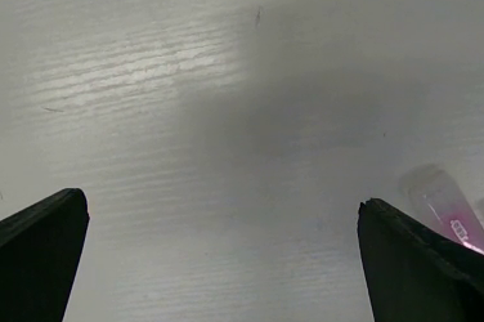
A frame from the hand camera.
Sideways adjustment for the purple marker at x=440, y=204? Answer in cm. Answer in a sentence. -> Taken left-right from the claw, the purple marker at x=440, y=204 is located 10.9 cm right.
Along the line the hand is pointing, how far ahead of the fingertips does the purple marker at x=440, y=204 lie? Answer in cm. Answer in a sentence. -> The forward distance from the fingertips along the gripper's axis to the purple marker at x=440, y=204 is 6.2 cm.
